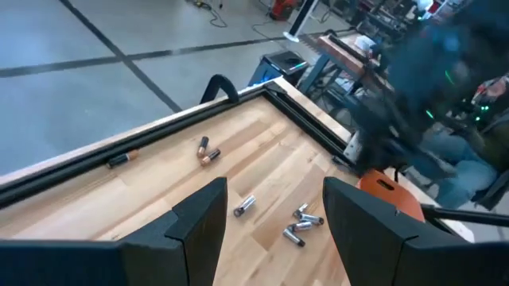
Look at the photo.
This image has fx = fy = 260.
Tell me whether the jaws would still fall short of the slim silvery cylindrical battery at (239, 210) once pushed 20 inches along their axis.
Nope.

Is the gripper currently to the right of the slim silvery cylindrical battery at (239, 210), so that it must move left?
Yep.

